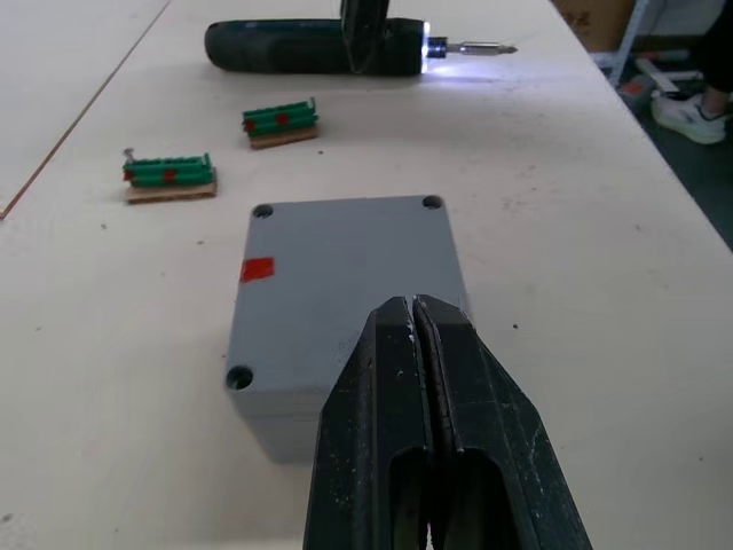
Query: Between point (424, 409) and the lid at (345, 276), which is at greater depth?
Options: point (424, 409) | the lid at (345, 276)
Result: the lid at (345, 276)
Query: Is the gap between the camera and point (261, 348) smaller than 9.3 inches?
Options: Yes | No
Result: Yes
Query: Point (536, 337) — depth?
Options: 7.5 inches | 3.9 inches
Result: 7.5 inches
Query: For this image, determine the depth of point (479, 346).
Options: 4.8 inches | 2.8 inches
Result: 2.8 inches
Query: Not the pixel distance, the real one: how far is point (479, 346) from point (427, 207)?
Options: 3.9 inches | 11.2 inches | 5.5 inches | 7.9 inches
Result: 3.9 inches
Query: checking depth order, point (554, 214) or point (359, 276) nearer the camera?
Options: point (554, 214) | point (359, 276)
Result: point (359, 276)
